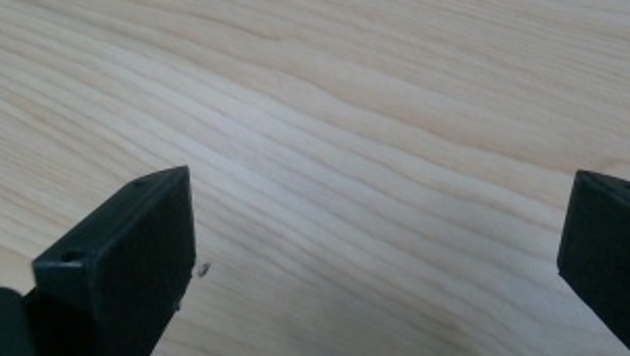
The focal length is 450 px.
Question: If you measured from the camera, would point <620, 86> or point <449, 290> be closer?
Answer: Point <449, 290>

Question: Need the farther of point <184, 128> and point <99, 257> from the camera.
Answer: Point <184, 128>

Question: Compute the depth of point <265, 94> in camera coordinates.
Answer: Around 17.1 centimeters

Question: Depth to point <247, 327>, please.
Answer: Around 12.8 centimeters

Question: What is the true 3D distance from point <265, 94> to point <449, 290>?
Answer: Around 9.5 centimeters

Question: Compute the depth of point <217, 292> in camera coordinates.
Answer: Around 13.4 centimeters

